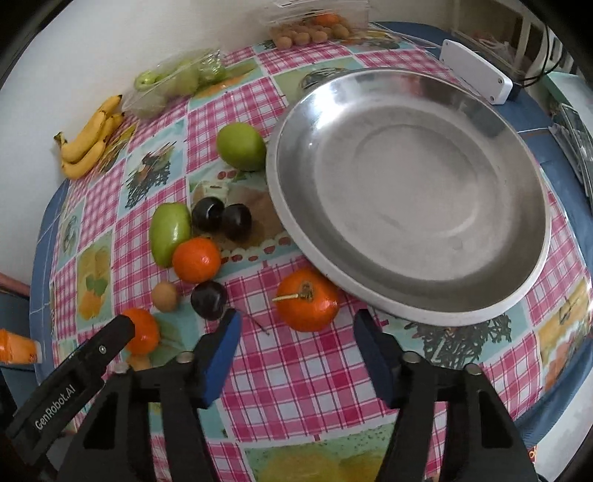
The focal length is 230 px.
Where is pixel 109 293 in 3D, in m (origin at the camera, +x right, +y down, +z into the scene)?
(-0.214, 0.044, 0.194)

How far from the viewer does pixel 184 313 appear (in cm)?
16.5

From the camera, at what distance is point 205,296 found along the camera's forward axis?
14.5cm

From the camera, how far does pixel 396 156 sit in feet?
0.537

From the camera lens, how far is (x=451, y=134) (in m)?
0.157

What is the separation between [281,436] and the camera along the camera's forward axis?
0.396 feet

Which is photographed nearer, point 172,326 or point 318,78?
point 172,326

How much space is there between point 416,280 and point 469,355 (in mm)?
69

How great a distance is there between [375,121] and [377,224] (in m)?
0.109

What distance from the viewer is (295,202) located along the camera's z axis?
142 millimetres

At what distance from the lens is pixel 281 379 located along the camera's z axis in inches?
5.31

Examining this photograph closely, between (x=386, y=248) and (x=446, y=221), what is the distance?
54 mm

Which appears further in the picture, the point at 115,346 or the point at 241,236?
the point at 241,236

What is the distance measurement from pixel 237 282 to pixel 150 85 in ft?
1.153

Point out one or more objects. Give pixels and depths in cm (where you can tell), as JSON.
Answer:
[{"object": "brown fruit", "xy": [165, 294], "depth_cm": 15.3}, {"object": "stemmed orange", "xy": [307, 300], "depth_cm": 11.7}, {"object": "clear box", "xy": [315, 29]}, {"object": "steel plate", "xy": [407, 185], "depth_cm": 15.5}]

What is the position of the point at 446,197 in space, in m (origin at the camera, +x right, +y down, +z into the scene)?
(0.118, -0.045, 0.145)

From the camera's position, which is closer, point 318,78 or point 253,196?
point 253,196

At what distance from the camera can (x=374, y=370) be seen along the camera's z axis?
0.079m
